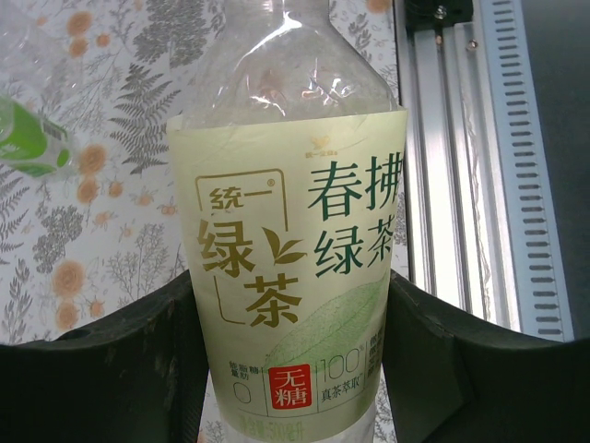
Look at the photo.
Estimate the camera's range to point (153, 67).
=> Looks like 0.462 m.
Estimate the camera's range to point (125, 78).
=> Looks like 0.466 m.
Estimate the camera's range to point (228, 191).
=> Looks like 0.082 m.
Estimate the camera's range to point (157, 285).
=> Looks like 0.392 m.
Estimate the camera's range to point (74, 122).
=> Looks like 0.466 m.
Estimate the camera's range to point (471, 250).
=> Looks like 0.340 m.
